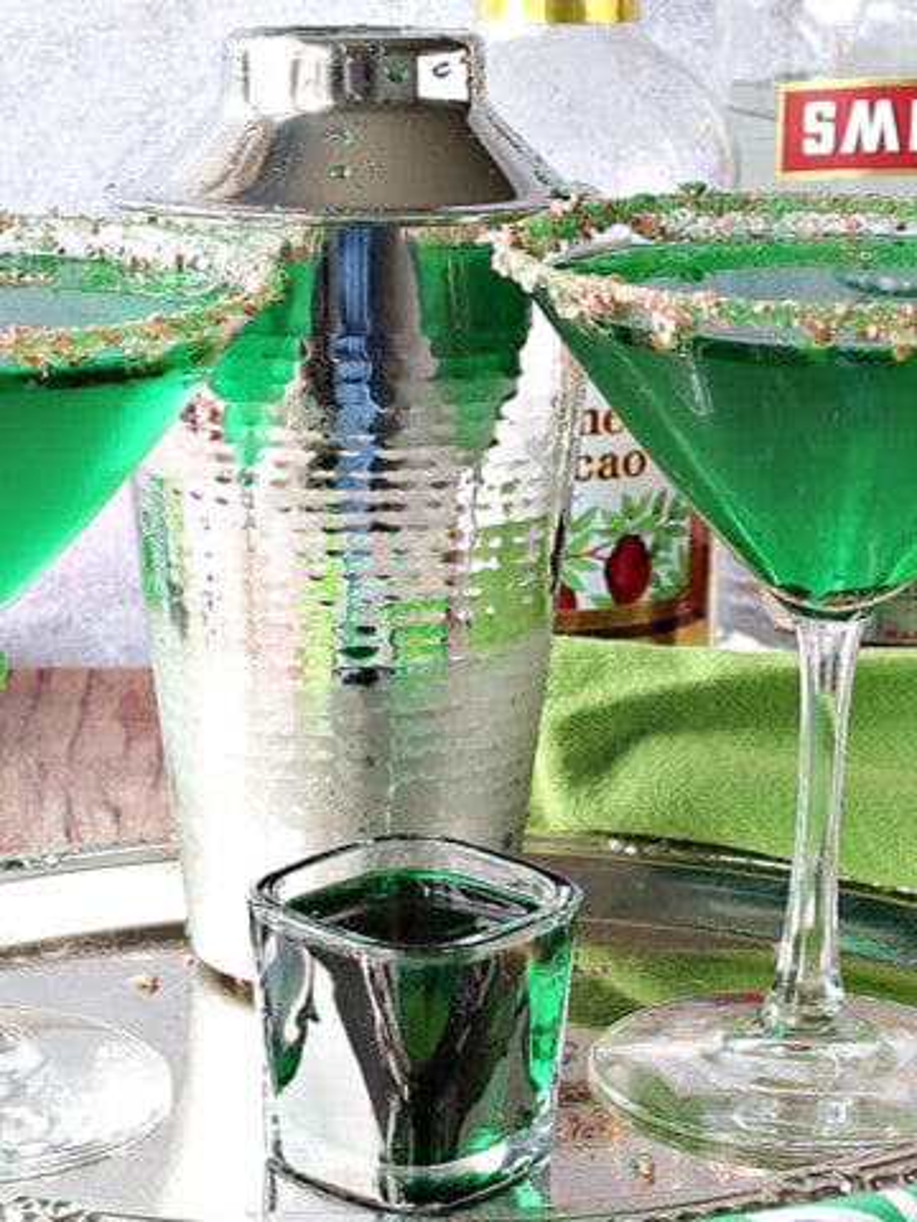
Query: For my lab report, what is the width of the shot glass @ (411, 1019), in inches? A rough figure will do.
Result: Around 2 inches.
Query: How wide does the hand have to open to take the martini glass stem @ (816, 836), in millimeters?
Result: Around 8 millimeters.
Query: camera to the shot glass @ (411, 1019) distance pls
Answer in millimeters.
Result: Around 779 millimeters.
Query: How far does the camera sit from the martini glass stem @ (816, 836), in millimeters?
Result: Around 853 millimeters.
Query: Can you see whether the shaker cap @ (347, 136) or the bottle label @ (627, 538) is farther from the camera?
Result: The bottle label.
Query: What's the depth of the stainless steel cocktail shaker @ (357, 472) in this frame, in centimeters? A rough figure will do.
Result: Around 85 centimeters.
